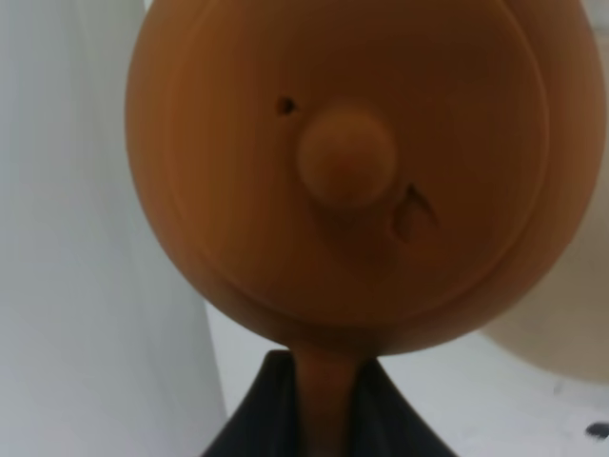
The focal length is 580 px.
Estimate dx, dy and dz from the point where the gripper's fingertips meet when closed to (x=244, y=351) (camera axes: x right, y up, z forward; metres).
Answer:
(-0.041, -0.039, 0.210)

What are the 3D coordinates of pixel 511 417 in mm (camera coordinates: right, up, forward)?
(81, -74, 233)

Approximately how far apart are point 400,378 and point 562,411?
0.232 ft

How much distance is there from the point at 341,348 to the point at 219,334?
0.255 m

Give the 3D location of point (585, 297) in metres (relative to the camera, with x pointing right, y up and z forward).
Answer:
(0.095, -0.022, 0.199)

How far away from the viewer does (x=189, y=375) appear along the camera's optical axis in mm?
389

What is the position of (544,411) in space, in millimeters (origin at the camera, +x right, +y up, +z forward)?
(90, -69, 223)

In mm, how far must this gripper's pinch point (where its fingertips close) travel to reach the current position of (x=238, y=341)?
217

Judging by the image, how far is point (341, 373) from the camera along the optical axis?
10.0 cm

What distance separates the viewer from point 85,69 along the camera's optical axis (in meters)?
0.347

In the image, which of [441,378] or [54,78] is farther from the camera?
[54,78]

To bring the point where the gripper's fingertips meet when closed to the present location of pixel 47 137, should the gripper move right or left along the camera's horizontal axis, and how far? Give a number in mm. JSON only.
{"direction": "left", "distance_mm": 167}

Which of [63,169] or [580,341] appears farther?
[63,169]

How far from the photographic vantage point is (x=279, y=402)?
9.7 cm

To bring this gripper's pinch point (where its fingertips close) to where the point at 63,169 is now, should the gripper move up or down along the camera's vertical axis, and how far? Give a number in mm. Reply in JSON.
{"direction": "up", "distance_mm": 69}

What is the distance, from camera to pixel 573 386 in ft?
0.697

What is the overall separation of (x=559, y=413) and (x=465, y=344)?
0.042 meters

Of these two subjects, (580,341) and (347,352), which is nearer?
(347,352)

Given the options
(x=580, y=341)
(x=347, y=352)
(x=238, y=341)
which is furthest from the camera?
(x=238, y=341)

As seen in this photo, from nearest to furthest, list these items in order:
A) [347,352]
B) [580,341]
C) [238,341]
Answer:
[347,352], [580,341], [238,341]

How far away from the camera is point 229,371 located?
349 mm

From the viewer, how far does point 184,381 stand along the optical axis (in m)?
0.391

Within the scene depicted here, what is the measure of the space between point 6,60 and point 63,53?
3.7cm

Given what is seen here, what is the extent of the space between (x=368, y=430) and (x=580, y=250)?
0.136 m

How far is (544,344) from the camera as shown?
214 mm

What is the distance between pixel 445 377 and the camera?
9.76 inches
